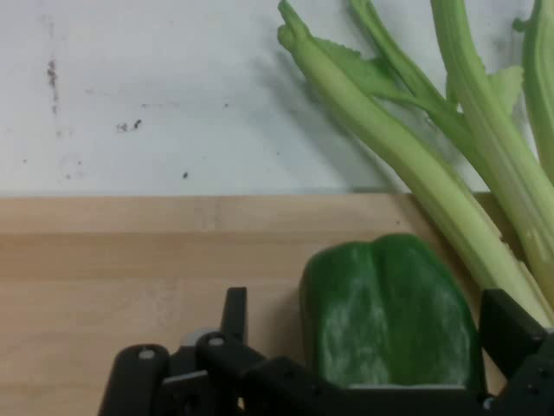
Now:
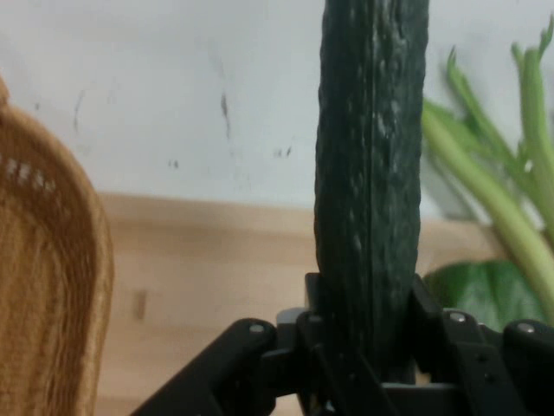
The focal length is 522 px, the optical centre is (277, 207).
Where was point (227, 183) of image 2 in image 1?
[50, 172]
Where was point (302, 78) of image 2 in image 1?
[157, 29]
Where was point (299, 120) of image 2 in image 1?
[152, 82]
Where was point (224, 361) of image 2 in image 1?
on the gripper
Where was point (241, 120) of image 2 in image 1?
[73, 90]
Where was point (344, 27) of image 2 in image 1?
out of view
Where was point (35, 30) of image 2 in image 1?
out of view
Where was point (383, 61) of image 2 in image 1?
out of view
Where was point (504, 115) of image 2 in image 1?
[428, 48]
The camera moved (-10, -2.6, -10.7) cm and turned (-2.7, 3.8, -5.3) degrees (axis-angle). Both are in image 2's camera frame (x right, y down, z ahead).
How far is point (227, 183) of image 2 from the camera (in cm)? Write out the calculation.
Same point in image 1: (50, 172)
Lens distortion: small
Corrected for the turn = (50, 172) rotated by (2.7, -3.8, 5.3) degrees = (12, 122)
Shift in x = 12 − 227 = -215 px
Pixels from centre = 12 − 277 = -265 px
Depth = (focal length × move right − pixels from centre × move ahead) ÷ shift = (522 × (-10) − (-265) × (-10.7)) ÷ (-215) = (-5220 − 2835.5) ÷ (-215) = -8055.5 ÷ (-215) = 37.5 cm
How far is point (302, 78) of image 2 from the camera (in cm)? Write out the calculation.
Same point in image 1: (157, 29)
Lens distortion: small
Corrected for the turn = (157, 29) rotated by (2.7, -3.8, 5.3) degrees = (136, -15)
Shift in x = 136 − 302 = -166 px
Pixels from centre = 136 − 277 = -141 px
Depth = (focal length × move right − pixels from centre × move ahead) ÷ shift = (522 × (-10) − (-141) × (-10.7)) ÷ (-166) = (-5220 − 1508.7) ÷ (-166) = -6728.7 ÷ (-166) = 40.5 cm
